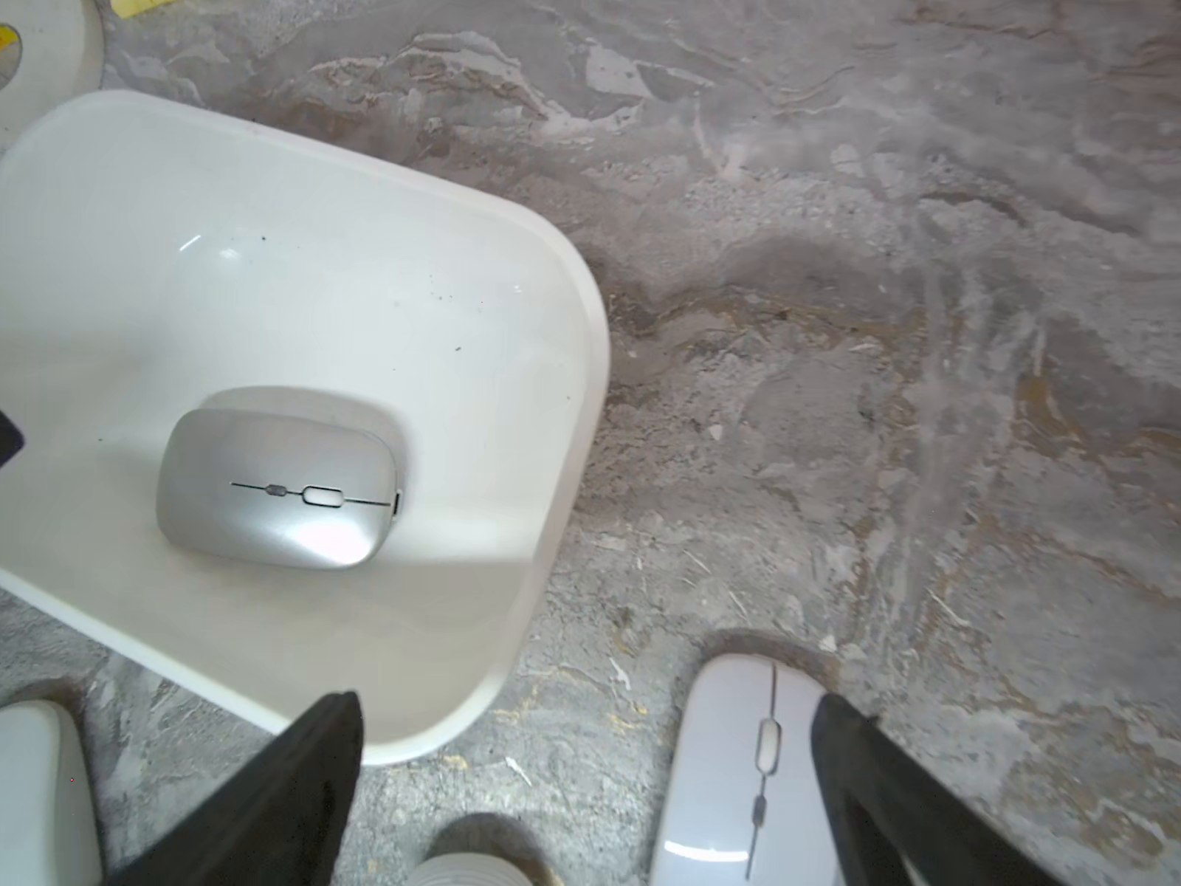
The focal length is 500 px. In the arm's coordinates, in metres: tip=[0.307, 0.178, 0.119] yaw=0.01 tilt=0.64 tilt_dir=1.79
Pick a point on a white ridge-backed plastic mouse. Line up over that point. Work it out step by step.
White ridge-backed plastic mouse: pixel (6, 819)
Spot straight below the gripper: (628, 617)
Gap right in the picture ≈ -0.241 m
Gap up in the picture ≈ -0.076 m
Picture right, in the arm's axes = (cos(yaw), sin(yaw)) = (cos(0.01), sin(0.01)) = (1.000, 0.010)
Picture up, in the arm's axes = (-sin(yaw), cos(yaw)) = (-0.010, 1.000)
Move = gap right × picture right + gap up × picture up = -0.241 × (1.000, 0.010) + (-0.076) × (-0.010, 1.000) = (-0.240, -0.078) m
Goal = tip + move = (0.307, 0.178) + (-0.240, -0.078) = (0.067, 0.100) m
Distance to move = √((-0.240)² + (-0.078)²) = 0.252 m
Already lined up (within 0.02 m)? 0.252 ≥ 0.02, so no
